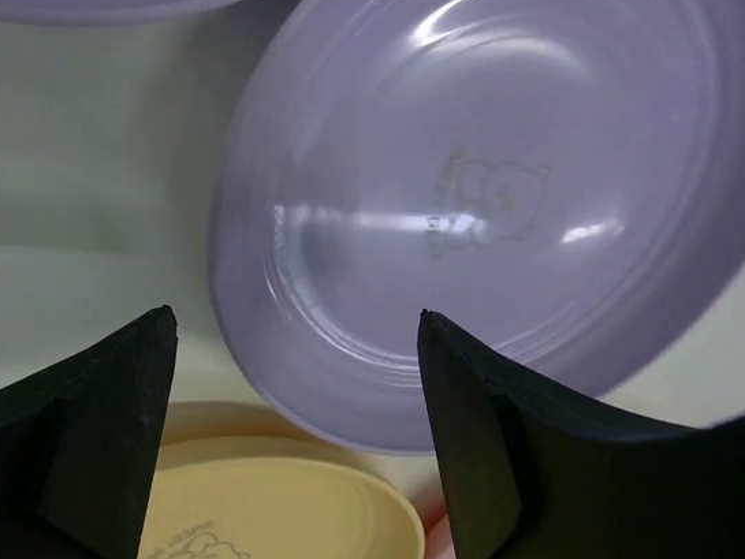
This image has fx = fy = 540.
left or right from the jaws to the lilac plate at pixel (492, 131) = right
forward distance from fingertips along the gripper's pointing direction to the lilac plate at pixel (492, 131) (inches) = 2.1
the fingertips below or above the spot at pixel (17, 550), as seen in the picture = above
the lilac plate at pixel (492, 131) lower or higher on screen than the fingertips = higher
